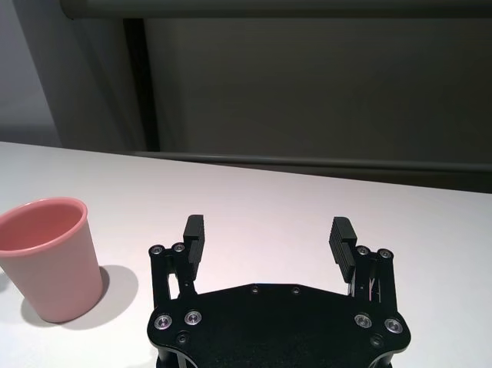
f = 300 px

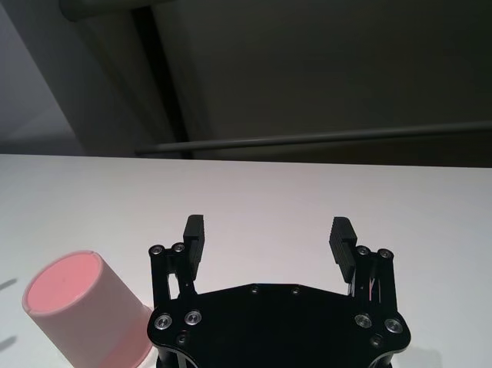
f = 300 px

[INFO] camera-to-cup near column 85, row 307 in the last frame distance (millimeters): 190
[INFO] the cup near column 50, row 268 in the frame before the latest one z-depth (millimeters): 214
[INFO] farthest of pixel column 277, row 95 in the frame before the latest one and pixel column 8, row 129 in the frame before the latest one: pixel column 277, row 95 in the frame before the latest one
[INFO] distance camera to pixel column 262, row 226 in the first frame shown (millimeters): 352
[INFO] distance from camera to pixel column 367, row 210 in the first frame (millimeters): 375
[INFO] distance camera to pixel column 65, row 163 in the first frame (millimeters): 495
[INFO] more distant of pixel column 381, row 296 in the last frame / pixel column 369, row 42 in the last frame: pixel column 369, row 42 in the last frame
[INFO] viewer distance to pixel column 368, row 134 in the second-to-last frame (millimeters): 913
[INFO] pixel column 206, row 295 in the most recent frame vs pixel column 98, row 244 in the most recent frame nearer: pixel column 206, row 295 in the most recent frame
